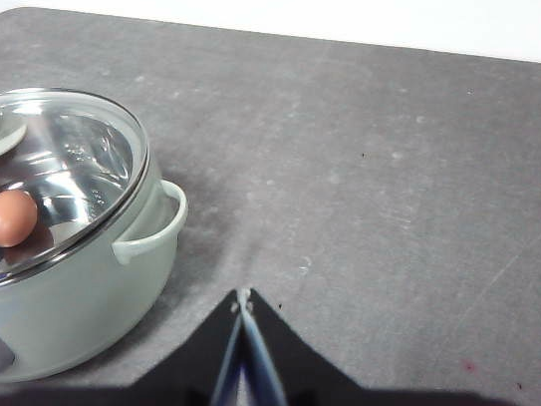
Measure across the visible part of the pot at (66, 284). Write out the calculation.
Physical span ≈ 25.1 cm
Edge pixels: (52, 88), (52, 374)
Span in the image = 374 − 88 = 286 px
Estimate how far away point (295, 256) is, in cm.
44.6
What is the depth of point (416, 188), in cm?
49.9
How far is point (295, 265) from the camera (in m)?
0.438
